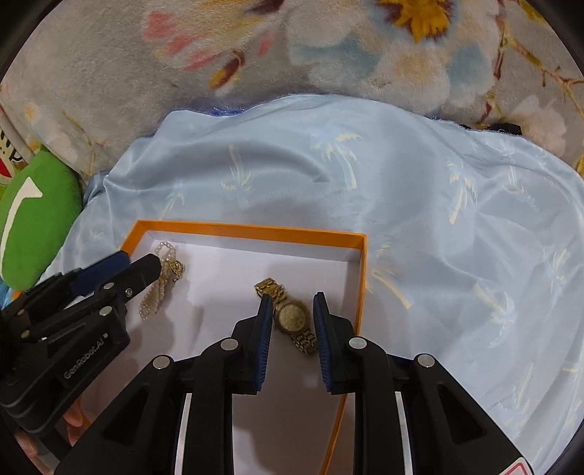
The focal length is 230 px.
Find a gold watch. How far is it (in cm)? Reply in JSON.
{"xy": [291, 314], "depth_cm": 13.2}
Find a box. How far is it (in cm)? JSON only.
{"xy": [284, 428], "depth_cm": 9.9}
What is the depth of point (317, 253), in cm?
15.0
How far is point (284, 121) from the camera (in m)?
0.159
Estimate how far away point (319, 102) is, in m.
0.166
